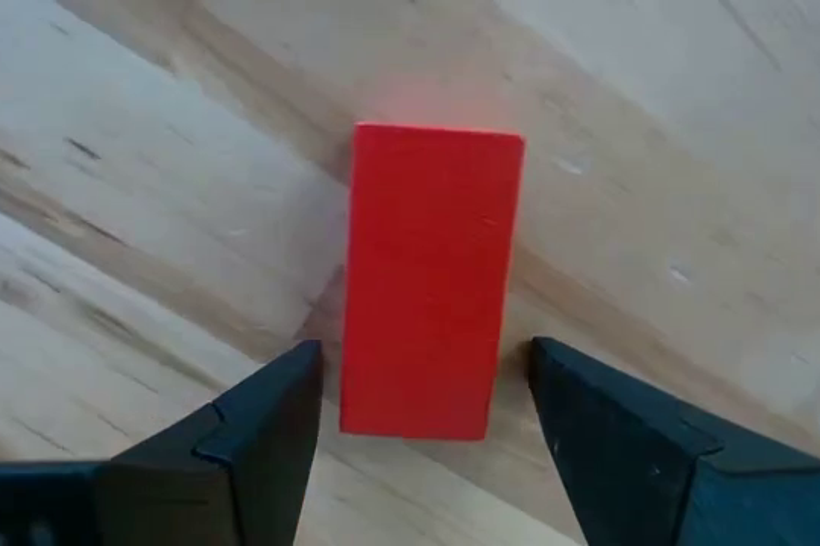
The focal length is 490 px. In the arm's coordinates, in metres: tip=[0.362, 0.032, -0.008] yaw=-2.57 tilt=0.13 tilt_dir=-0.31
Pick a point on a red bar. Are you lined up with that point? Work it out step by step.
Red bar: at (433, 281)
Where the gripper would land: (435, 356)
Gap right in the picture ~ 0.000 m
Gap up in the picture ~ 0.022 m
Picture right, in the arm's axes = (cos(yaw), sin(yaw)) = (cos(-2.57), sin(-2.57)) = (-0.841, -0.541)
Picture up, in the arm's axes = (-sin(yaw), cos(yaw)) = (0.541, -0.841)
Move = gap right * picture right + gap up * picture up = 0.000 * (-0.841, -0.541) + 0.022 * (0.541, -0.841) = (0.012, -0.019) m
New position = tip + move = (0.362, 0.032) + (0.012, -0.019) = (0.374, 0.013) m
Length of the move = sqrt(0.012**2 + (-0.019)**2) = 0.022 m
Lined up (within 0.02 m)? 0.022 >= 0.02, so no
